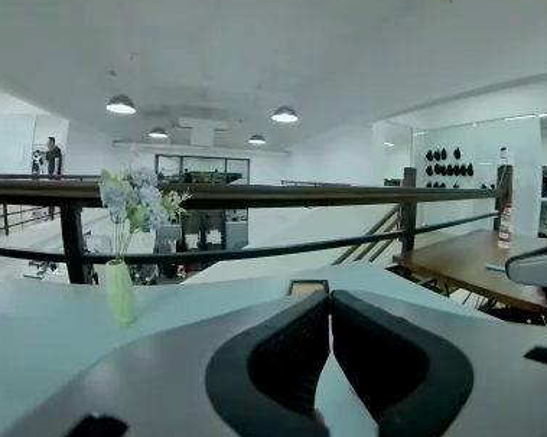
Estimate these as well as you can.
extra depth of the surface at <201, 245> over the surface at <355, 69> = 3.6 m
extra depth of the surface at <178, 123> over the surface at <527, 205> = 3.4 m
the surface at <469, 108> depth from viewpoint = 2.8 m
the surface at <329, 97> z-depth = 4.2 m
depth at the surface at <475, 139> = 3.0 m
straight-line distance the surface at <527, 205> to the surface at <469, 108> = 2.2 m
